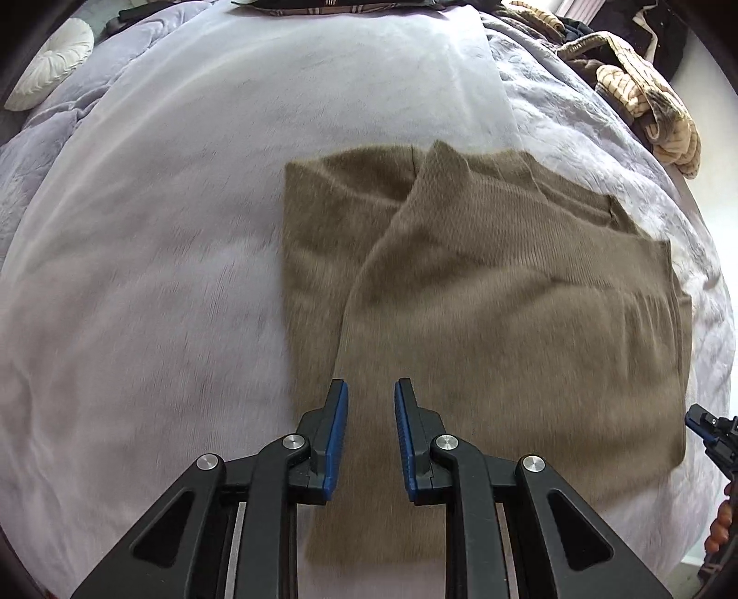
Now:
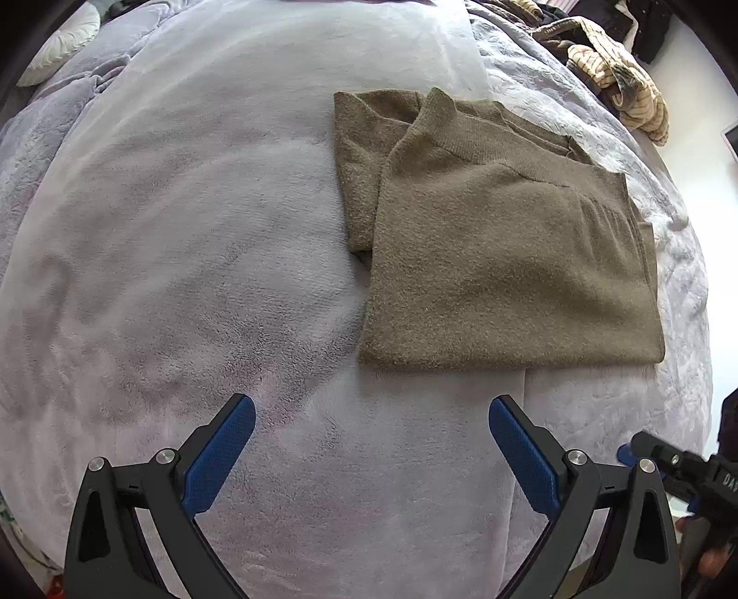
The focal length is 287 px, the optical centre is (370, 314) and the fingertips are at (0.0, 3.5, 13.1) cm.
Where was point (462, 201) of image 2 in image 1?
[464, 349]
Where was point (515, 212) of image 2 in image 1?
[539, 353]
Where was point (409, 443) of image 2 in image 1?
out of view
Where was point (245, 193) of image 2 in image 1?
[168, 340]
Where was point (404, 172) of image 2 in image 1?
[381, 297]
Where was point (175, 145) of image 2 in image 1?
[100, 249]
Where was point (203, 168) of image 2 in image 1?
[126, 293]
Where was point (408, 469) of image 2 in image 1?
out of view
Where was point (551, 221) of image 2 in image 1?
[586, 357]
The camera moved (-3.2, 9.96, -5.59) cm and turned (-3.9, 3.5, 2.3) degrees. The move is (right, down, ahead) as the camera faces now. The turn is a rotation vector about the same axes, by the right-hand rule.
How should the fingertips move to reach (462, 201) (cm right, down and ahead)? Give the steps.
Same point in image 1: (464, 349)
Lens distortion: too large to triangulate
Estimated depth: about 21.8 cm
Right of the camera: about 7.6 cm
Down from the camera: about -9.4 cm
From the fingertips = (right, down, depth) - fingertips = (7.6, -9.4, 21.8) - (0.0, 3.5, 13.1) = (7.6, -12.9, 8.7) cm
If I closed now, would that point be between the fingertips? no
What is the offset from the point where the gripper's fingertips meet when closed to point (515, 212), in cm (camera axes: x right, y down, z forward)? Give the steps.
Same point in image 1: (539, 353)
Lens distortion: too large to triangulate
Estimated depth: about 22.3 cm
Right of the camera: about 13.0 cm
Down from the camera: about -9.2 cm
From the fingertips = (right, down, depth) - fingertips = (13.0, -9.2, 22.3) - (0.0, 3.5, 13.1) = (13.0, -12.7, 9.2) cm
If I closed now, would that point be between the fingertips? no
